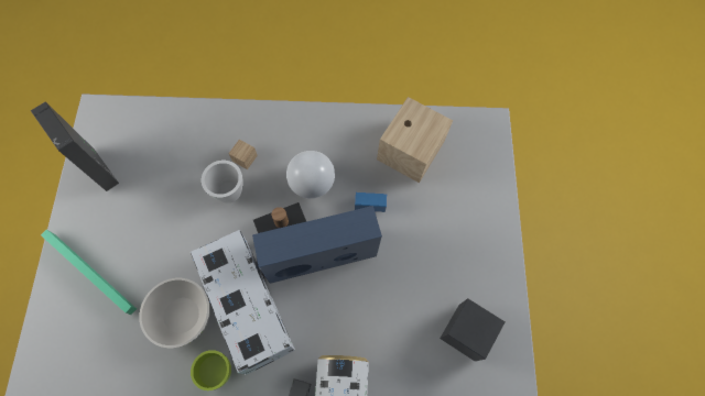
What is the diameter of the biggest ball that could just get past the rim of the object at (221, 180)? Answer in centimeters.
4.9
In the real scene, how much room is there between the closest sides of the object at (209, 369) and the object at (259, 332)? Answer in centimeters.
1.2
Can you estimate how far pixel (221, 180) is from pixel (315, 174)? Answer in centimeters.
15.8
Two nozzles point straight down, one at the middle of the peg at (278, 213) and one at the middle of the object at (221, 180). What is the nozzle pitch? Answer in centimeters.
10.0
